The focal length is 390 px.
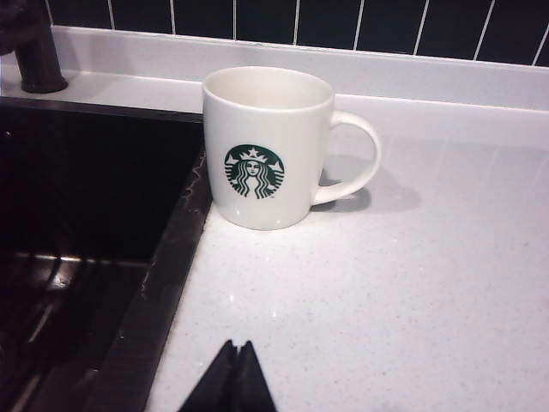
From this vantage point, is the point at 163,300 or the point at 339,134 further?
the point at 339,134

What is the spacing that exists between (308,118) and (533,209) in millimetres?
221

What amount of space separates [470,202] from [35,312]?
1.520 feet

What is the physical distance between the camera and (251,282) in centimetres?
23.6

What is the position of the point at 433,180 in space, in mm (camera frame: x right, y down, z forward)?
(139, -22, 353)

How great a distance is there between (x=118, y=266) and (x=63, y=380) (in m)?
0.154

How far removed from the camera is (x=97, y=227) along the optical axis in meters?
0.485

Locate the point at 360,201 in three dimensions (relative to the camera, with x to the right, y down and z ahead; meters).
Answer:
(0.066, -0.003, 0.317)

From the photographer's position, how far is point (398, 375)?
0.193 meters

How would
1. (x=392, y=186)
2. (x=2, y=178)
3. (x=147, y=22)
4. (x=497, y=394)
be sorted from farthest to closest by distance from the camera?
(x=147, y=22)
(x=2, y=178)
(x=392, y=186)
(x=497, y=394)

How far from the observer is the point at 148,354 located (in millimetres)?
186

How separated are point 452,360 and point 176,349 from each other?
0.141 metres

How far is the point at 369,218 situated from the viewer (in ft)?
0.978

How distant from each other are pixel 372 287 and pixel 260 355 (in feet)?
0.272

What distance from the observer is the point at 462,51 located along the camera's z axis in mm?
497

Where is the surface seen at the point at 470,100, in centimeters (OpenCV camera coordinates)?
(25.3, -13.7, 51.9)

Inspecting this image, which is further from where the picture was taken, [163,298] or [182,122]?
[182,122]

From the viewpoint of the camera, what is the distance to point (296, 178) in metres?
0.255

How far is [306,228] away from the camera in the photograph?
28.2cm

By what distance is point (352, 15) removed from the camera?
1.570 ft

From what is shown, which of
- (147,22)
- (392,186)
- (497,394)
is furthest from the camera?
(147,22)

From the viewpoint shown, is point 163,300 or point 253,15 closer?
point 163,300

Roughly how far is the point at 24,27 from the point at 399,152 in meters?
0.406
